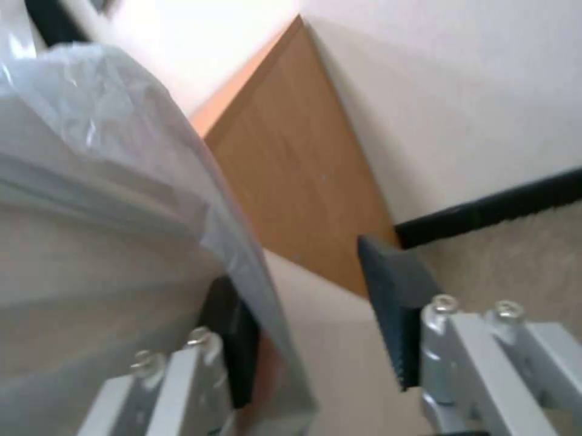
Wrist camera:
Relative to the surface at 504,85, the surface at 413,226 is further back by 17.3 centimetres.
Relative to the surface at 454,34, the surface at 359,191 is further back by 9.0 centimetres.
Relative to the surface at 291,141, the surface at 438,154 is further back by 14.2 centimetres.
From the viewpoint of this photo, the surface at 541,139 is 43.8 centimetres away.
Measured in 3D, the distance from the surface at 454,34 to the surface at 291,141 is 26.7 centimetres.
